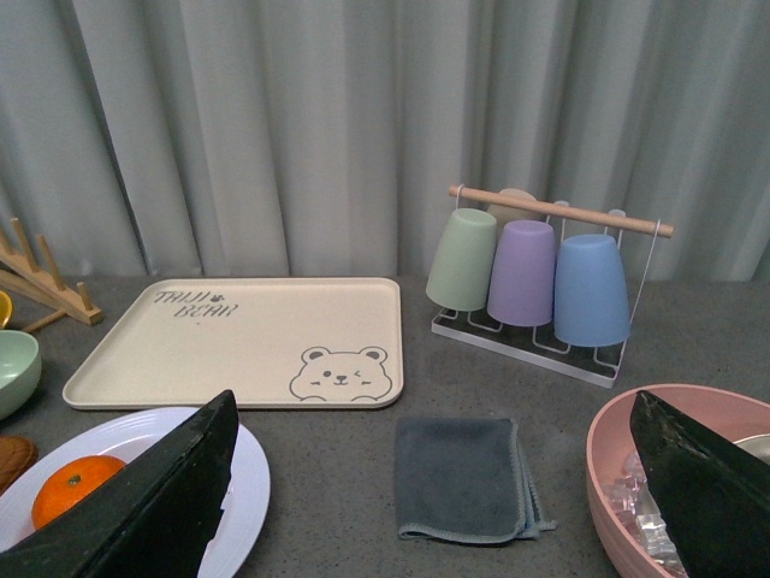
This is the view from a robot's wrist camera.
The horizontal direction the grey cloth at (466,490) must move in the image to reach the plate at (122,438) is left.
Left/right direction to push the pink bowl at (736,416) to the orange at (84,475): left.
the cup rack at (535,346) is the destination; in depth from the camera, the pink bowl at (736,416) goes farther
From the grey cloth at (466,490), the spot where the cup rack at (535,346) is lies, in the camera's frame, 5 inches to the right, 4 inches up and 7 inches forward.
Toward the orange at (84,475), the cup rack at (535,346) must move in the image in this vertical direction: down.
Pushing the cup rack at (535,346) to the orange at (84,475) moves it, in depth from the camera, closer
